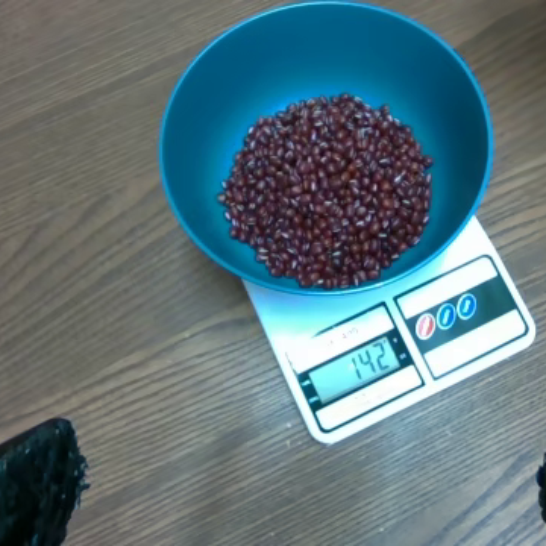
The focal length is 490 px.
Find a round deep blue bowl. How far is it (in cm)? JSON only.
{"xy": [317, 47], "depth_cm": 29.2}
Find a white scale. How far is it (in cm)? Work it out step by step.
Location: (375, 348)
Opposite edges: (281, 367), (504, 269)
Span in pixels = √((504 - 281)² + (367 - 269)²) = 244 px
Real span ≈ 15.0 cm
Distance = focal length · real span / span in pixels = 490 · 15.0 / 244 = 30.1 cm
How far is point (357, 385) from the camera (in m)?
0.29
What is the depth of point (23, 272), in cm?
33.8
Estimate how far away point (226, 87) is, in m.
0.28
